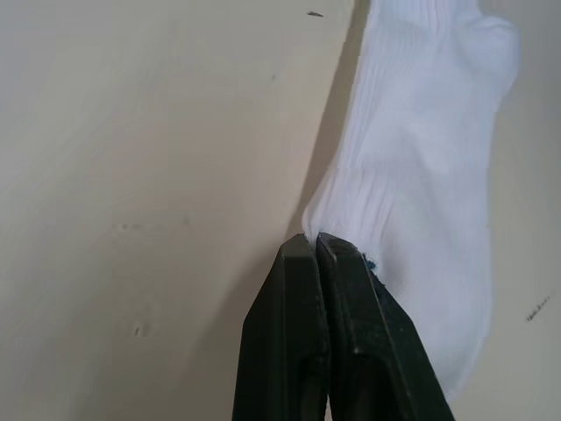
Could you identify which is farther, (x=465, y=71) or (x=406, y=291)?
(x=465, y=71)

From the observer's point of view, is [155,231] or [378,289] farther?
[155,231]

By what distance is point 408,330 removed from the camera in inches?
2.49

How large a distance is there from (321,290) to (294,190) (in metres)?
0.055

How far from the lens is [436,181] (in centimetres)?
12.2

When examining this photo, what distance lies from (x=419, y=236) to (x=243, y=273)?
0.056 metres

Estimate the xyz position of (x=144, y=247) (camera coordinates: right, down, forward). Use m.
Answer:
(-0.041, 0.011, 0.104)

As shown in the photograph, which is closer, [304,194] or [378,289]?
[378,289]

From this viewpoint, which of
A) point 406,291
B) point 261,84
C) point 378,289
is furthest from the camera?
point 261,84

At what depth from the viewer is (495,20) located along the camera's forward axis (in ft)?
0.553

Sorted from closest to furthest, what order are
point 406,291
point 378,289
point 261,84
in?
1. point 378,289
2. point 406,291
3. point 261,84

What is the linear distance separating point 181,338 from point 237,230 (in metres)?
0.035

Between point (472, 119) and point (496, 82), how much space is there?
0.107 feet

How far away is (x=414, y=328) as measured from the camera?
2.51 inches

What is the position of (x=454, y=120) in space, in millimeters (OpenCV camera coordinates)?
(71, -36, 140)

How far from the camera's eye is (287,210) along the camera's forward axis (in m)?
0.114

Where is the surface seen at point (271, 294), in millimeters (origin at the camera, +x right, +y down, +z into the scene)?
(-2, 16, 68)

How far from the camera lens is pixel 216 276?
102 mm

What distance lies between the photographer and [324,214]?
4.06 inches

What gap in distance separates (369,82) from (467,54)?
0.201 ft

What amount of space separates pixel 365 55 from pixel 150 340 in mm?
125

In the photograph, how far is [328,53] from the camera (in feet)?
0.506

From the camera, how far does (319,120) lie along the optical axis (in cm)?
13.6
